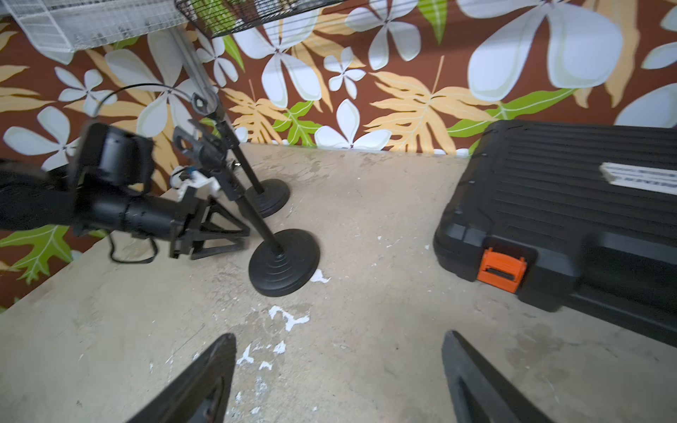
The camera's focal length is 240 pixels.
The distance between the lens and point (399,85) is 49cm.
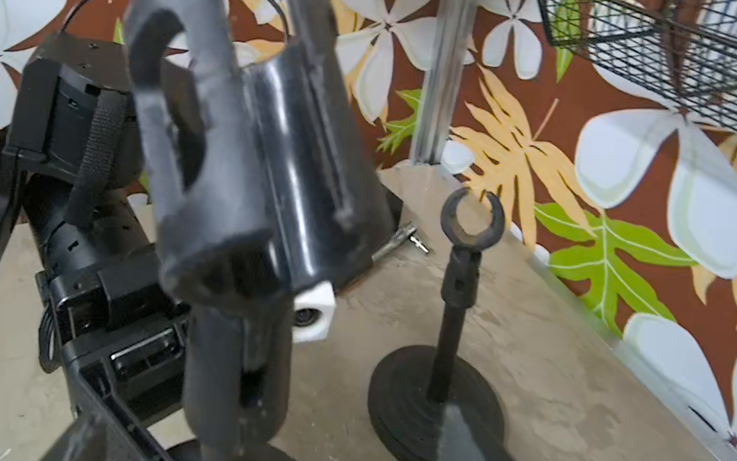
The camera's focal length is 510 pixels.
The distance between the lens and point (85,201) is 24cm.
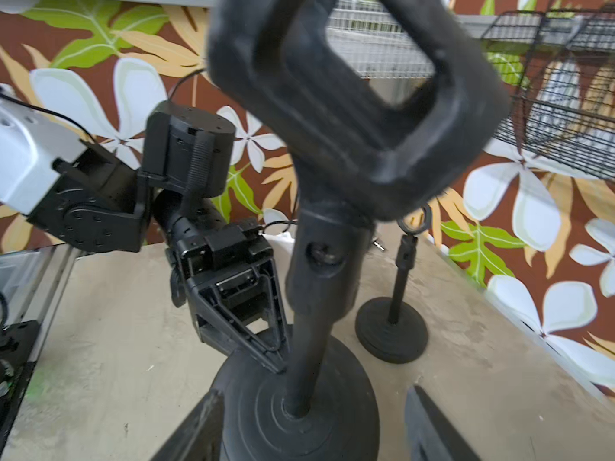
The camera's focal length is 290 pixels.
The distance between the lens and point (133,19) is 47cm.
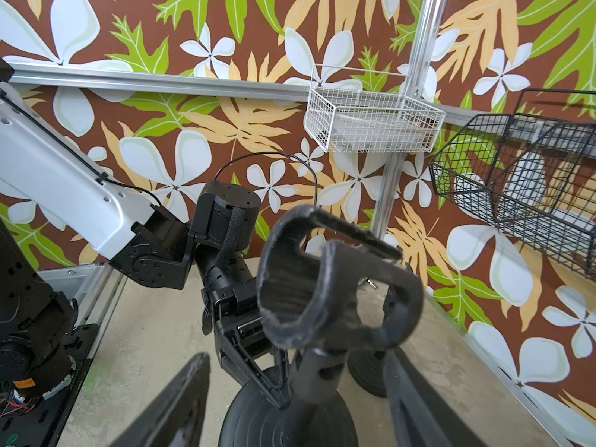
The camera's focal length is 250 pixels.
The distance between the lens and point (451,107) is 54cm.
